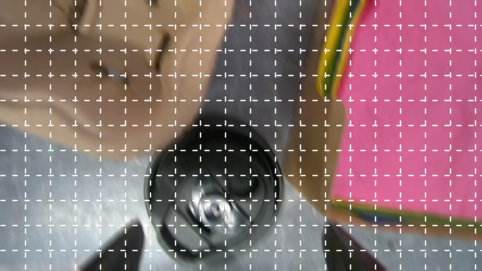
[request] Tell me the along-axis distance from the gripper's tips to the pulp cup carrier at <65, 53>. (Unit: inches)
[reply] Approx. 2.2in
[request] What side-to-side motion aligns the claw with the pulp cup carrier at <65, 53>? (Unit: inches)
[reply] 3.6in to the left
